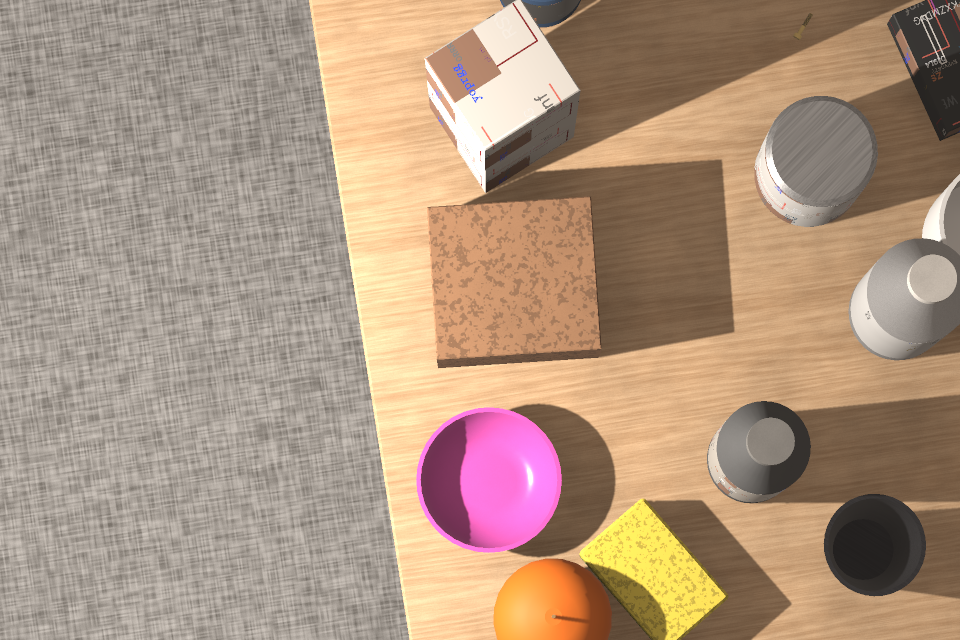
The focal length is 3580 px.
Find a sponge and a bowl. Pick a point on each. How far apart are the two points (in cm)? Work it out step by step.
Sponge: pixel (653, 574), depth ≈ 240.0 cm
Bowl: pixel (488, 480), depth ≈ 243.4 cm
Gap in the image plane ≈ 12.7 cm
Depth gap = 243.4 - 240.0 = 3.4 cm
Straight-line distance = √(gap in the image plane² + depth gap²) = √(12.7² + 3.4²) = 13.1 cm
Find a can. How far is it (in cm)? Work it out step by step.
Location: (815, 161)
Edges: (767, 134), (863, 188)
Size in pixels = √((863 - 767)² + (188 - 134)²) = 110 px
Actual size ≈ 7.2 cm
Depth = focal length · actual size / size in pixels = 3580 · 7.2 / 110 = 234.3 cm
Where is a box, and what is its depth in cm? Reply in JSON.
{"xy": [502, 95], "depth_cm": 226.8}
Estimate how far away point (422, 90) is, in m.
2.466
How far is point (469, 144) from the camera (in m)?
2.343
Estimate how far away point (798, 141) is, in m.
2.350
